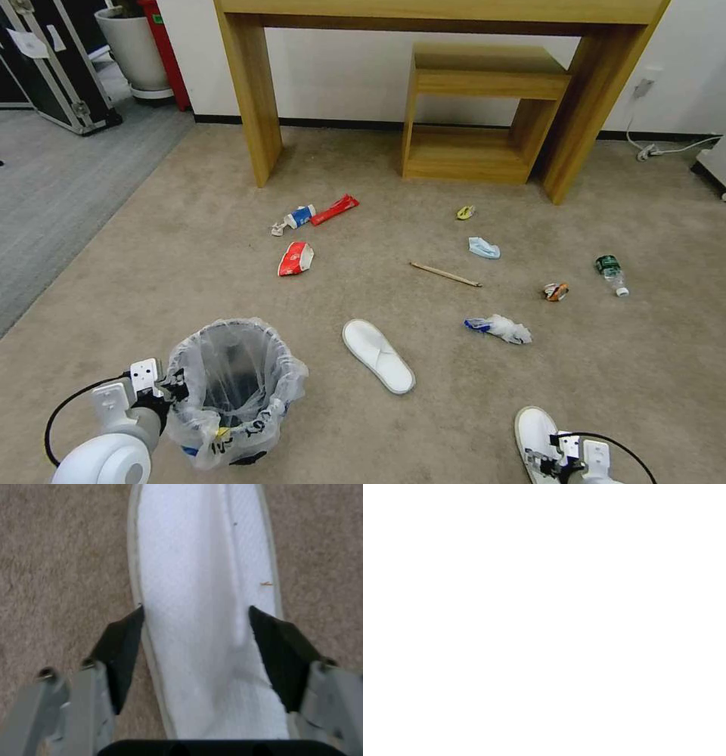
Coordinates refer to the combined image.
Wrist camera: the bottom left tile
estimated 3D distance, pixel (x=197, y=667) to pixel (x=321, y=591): 0.120 meters
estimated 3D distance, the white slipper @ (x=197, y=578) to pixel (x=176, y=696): 0.068 meters
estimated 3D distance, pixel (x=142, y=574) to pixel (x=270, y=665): 0.100 meters
